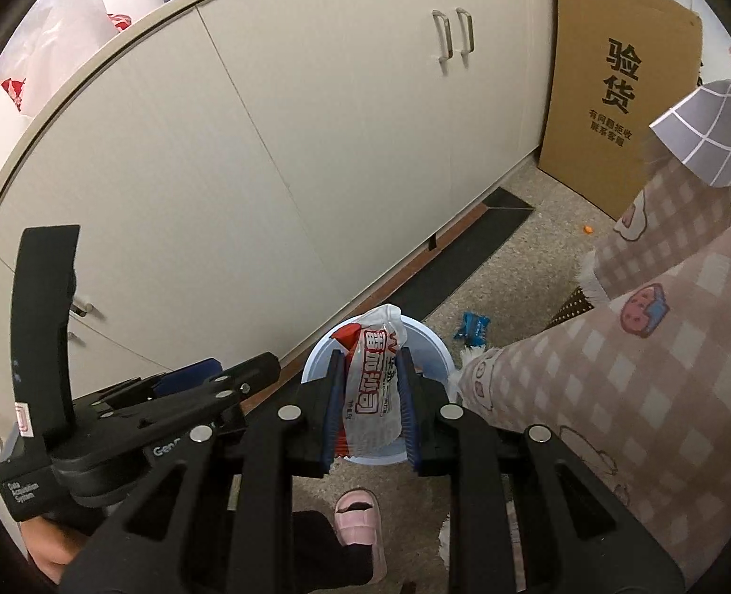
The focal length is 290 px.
<question>Let me know the depth of the spot at (x=152, y=145). Use m.</question>
<answer>around 0.230 metres</answer>
<question>What's the depth to the spot at (x=559, y=193), in m?</question>
<answer>around 0.833 metres</answer>
<question>How long would a straight line from the spot at (x=387, y=131) to the spot at (x=265, y=118) be, in m?</question>
<answer>around 0.224 metres</answer>
